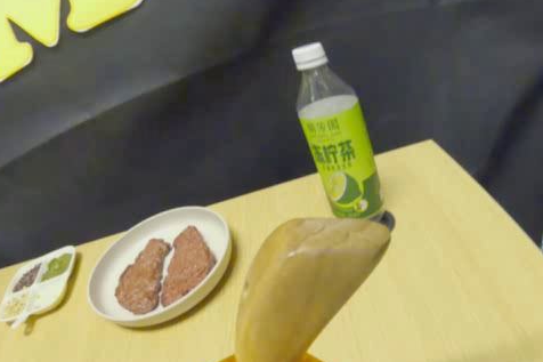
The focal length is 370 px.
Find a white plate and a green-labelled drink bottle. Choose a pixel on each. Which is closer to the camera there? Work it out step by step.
White plate: at (160, 264), depth ~ 43.8 cm
Green-labelled drink bottle: at (338, 135), depth ~ 31.1 cm
Comparison: 31.1 < 43.8
Answer: green-labelled drink bottle
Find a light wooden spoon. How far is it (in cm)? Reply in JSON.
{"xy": [294, 295], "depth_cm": 8.9}
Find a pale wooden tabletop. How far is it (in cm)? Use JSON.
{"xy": [465, 329], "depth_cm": 23.3}
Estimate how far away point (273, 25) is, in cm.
50.7
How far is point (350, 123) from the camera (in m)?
0.307
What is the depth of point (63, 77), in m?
0.532
